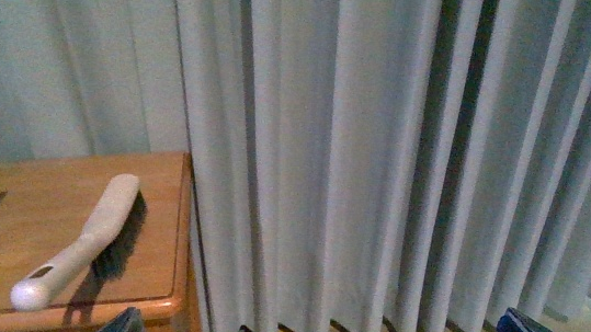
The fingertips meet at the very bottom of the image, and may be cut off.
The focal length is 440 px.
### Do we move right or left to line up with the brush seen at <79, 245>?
left

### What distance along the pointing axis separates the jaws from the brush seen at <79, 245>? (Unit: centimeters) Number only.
24.1

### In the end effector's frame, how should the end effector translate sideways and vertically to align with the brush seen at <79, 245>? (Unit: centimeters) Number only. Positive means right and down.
-18.4, 13.3

